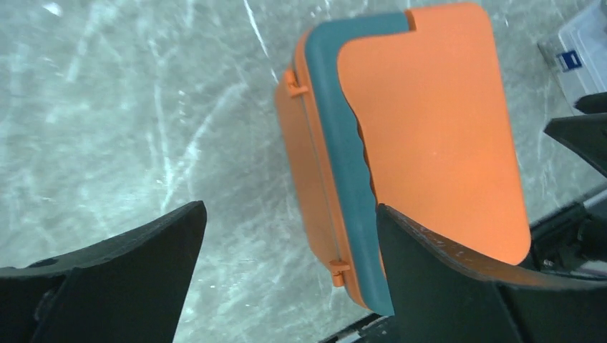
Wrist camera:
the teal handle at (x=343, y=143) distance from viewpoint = 20 cm
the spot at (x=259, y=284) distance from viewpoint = 35 cm
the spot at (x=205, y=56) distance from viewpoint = 33 cm
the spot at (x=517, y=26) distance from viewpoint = 43 cm
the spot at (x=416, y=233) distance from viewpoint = 10 cm
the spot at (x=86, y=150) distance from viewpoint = 30 cm
